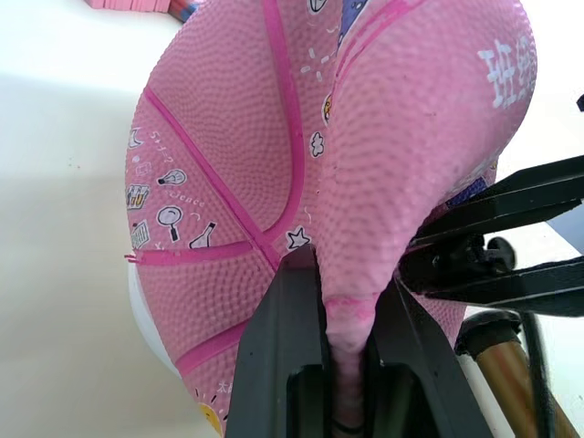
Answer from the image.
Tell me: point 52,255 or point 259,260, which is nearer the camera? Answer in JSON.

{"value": "point 259,260"}

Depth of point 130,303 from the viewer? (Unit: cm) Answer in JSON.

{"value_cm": 14.4}

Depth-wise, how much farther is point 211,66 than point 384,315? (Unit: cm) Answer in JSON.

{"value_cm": 5.1}

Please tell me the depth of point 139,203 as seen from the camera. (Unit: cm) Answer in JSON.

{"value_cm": 12.3}

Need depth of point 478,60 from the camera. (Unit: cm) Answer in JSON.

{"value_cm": 6.2}

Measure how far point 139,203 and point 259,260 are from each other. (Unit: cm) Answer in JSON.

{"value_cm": 5.0}

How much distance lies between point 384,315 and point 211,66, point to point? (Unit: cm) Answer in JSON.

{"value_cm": 9.2}

